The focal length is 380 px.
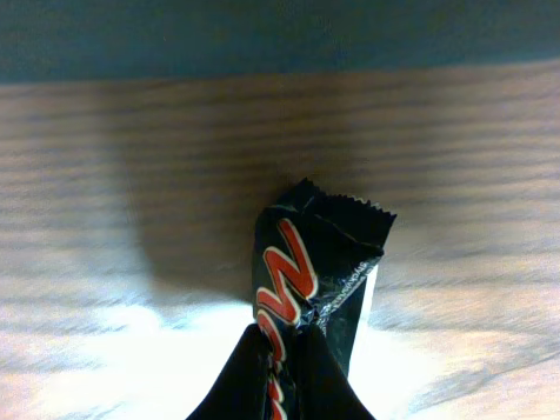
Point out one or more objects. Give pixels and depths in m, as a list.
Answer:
- table (41, 233): 0.101 m
- black candy bar (314, 273): 0.082 m

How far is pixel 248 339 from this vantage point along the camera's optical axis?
0.08 meters

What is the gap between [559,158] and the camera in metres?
0.10

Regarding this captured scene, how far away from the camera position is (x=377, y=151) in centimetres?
9.8

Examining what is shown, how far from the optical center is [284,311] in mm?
82

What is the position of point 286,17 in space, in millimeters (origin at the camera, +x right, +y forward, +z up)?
(2, 90, 45)

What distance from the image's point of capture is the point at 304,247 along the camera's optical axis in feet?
0.28

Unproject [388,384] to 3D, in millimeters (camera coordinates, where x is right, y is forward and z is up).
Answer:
(33, 116, -53)

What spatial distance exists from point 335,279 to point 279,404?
0.098 feet

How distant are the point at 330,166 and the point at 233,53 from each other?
3.6 cm

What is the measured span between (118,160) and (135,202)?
0.038ft

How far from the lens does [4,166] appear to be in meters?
0.10

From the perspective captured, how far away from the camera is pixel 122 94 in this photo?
0.09m

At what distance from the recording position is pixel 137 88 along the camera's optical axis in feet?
0.30

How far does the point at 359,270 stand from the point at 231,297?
0.04m

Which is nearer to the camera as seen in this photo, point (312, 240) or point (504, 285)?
point (312, 240)
